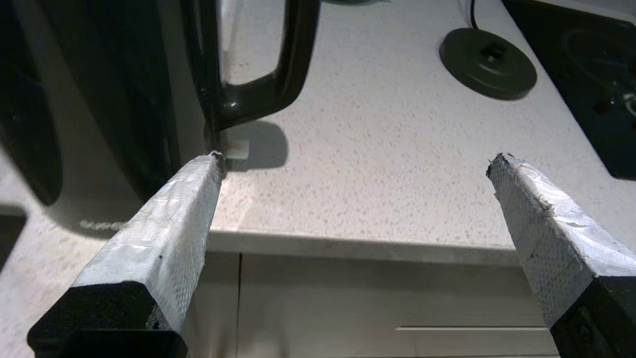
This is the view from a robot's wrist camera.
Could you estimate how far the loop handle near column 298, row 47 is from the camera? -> Roughly 20.9 centimeters
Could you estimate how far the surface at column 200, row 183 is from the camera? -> Roughly 10.4 centimeters
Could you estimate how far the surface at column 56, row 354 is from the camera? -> Roughly 6.3 centimeters
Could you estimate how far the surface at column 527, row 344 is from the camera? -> Roughly 81.0 centimeters
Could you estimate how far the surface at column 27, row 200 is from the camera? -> Roughly 27.0 centimeters
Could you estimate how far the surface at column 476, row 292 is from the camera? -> Roughly 49.5 centimeters
